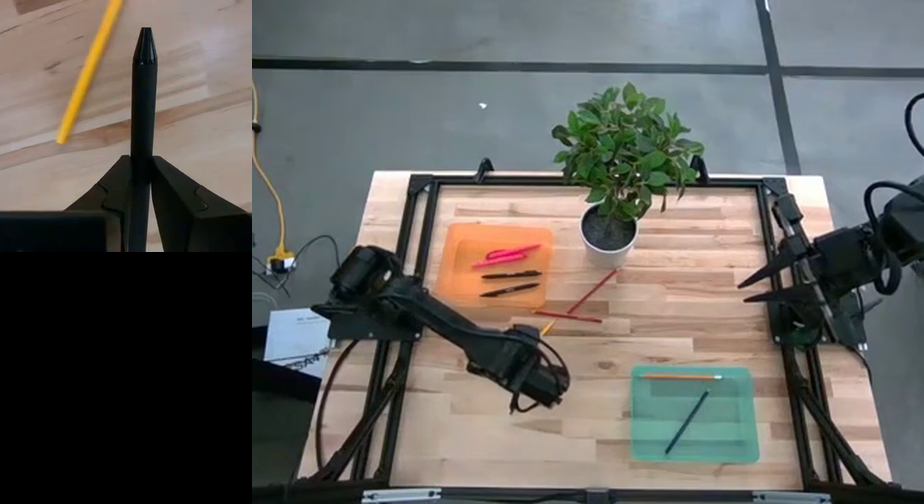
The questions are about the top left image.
Figure out the three-component gripper-frame offset to the black pen at (143, 99).
Left: 0.1 inches / up: 1.4 inches / back: 0.3 inches

Determine the lateral and vertical displacement of the end effector required to align it with the yellow pencil at (88, 70) in the tool frame.
Left: 1.4 inches / up: 1.6 inches

Suppose you drive the end effector forward by 1.2 inches. Would you still come up short of the yellow pencil at (88, 70)? Reply YES or NO.
YES

